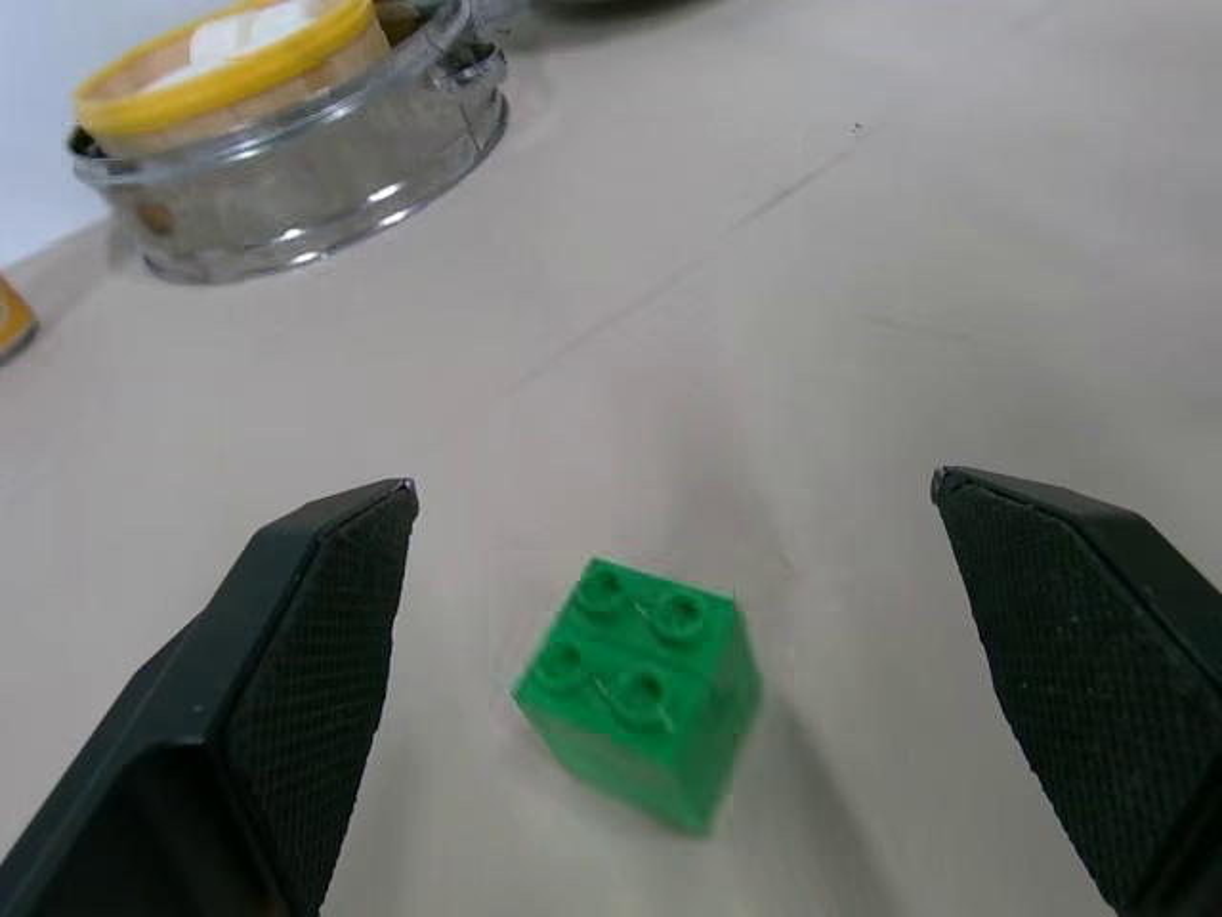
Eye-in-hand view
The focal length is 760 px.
the green cube @ column 634, row 681 z distance from camera (cm): 12.4
the green cube @ column 634, row 681 measured width (cm): 4.3
